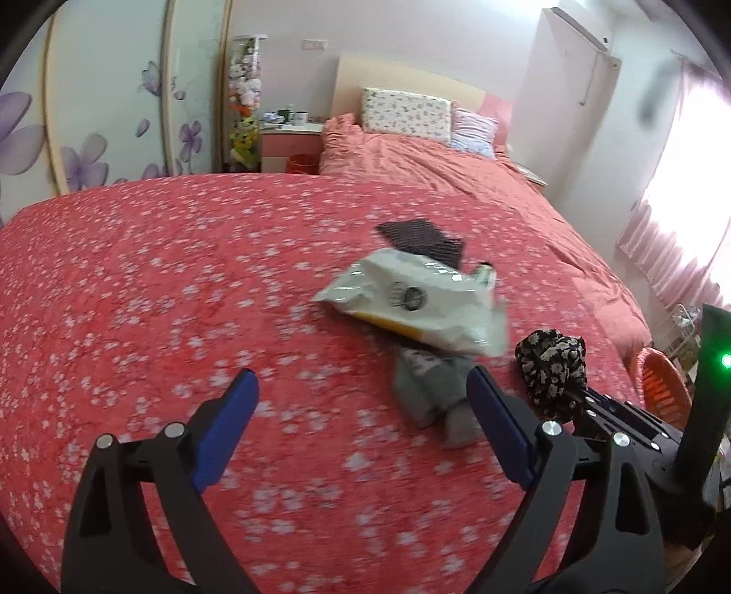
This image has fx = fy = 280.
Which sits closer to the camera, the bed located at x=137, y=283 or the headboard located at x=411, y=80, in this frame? the bed
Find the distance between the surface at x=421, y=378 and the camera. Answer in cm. roughly 16.1 cm
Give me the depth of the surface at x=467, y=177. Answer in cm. roughly 137.1 cm
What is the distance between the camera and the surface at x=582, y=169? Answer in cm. roughly 209.6 cm
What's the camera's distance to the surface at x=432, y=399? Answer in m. roughly 0.156 m
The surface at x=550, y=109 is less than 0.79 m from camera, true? no
